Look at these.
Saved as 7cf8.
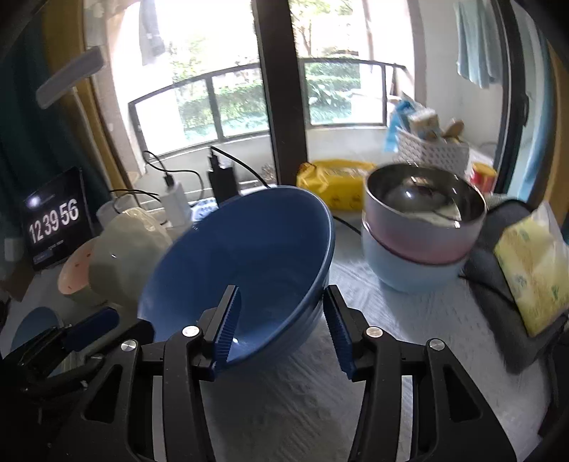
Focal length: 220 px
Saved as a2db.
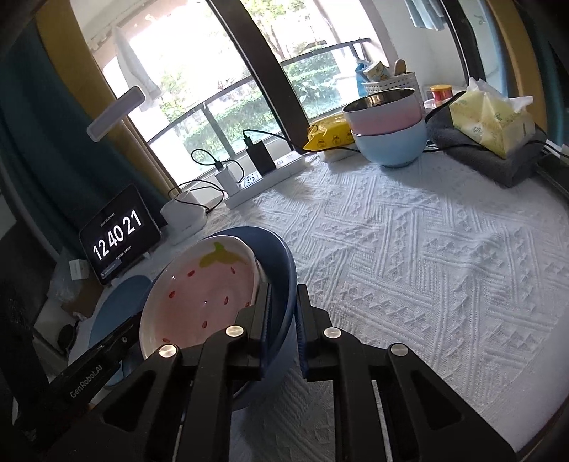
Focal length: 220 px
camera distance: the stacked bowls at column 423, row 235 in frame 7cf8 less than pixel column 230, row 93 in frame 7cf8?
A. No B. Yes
B.
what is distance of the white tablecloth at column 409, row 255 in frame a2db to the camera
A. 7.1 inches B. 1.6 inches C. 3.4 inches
A.
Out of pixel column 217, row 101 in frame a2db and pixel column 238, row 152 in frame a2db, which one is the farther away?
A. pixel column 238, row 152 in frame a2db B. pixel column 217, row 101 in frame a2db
A.
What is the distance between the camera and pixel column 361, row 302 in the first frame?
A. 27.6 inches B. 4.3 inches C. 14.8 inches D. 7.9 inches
D.
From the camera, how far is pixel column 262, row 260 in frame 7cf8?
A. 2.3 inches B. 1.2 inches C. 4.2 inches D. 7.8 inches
D.
